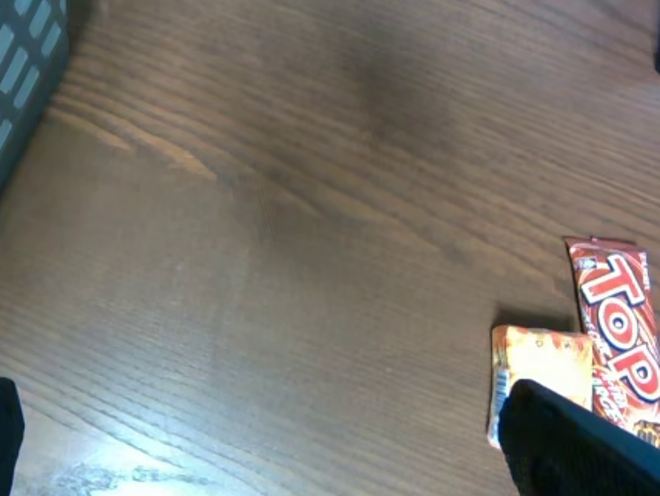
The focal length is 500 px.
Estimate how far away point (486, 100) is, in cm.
36.1
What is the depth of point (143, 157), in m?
0.346
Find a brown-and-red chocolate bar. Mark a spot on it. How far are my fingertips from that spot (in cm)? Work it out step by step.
Where the fingertips would meet: pixel (256, 407), depth ≈ 9.5 cm
Brown-and-red chocolate bar: pixel (606, 259), depth ≈ 33.8 cm
Forward = object depth - fingertip depth = 33.8 - 9.5 = 24.3 cm
Right of the fingertips ≈ 23.7 cm
Down from the fingertips ≈ -1.4 cm
Distance = √(forward² + right² + down²) = √(24.3² + 23.7² + (-1.4)²) = 34.0 cm
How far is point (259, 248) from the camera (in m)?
0.337
